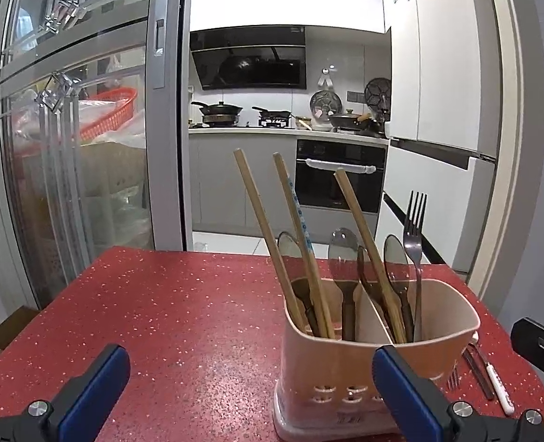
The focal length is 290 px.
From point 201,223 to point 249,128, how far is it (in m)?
0.78

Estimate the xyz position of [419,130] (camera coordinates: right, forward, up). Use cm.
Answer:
(50.6, 88.1, 32.4)

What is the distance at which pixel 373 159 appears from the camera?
1807 millimetres

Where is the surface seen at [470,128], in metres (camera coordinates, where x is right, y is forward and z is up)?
(0.448, 0.524, 0.225)

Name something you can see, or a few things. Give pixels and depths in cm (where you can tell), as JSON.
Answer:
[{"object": "red speckled table", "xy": [177, 326], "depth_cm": 34.6}, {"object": "glass sliding door", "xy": [73, 128]}, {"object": "dark fork", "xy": [414, 233], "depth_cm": 24.7}, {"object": "pink two-compartment utensil holder", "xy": [369, 359]}]

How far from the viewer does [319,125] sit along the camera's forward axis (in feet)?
7.28

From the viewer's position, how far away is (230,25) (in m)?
1.75

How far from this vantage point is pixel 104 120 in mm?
605

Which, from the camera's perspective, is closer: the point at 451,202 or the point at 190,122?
the point at 451,202

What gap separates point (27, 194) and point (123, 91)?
46.6 centimetres

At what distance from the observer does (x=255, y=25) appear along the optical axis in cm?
173.1

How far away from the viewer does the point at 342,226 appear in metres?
1.97

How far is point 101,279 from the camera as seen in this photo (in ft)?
1.46

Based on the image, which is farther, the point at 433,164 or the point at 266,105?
the point at 266,105

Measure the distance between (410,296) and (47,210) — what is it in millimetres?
867

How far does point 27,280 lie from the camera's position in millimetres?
728

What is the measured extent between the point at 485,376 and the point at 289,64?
7.719 feet

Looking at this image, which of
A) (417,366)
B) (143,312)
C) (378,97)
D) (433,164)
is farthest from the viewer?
(378,97)
